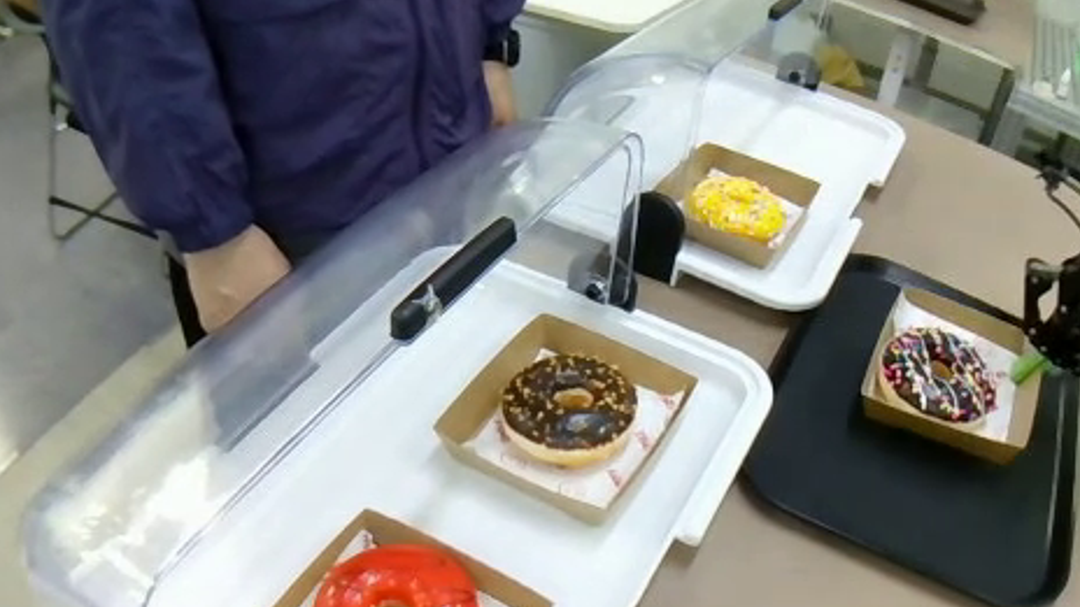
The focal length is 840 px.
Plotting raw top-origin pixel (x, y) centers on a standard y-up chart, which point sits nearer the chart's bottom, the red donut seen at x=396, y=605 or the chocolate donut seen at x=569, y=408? the chocolate donut
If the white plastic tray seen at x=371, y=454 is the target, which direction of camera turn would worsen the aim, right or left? right
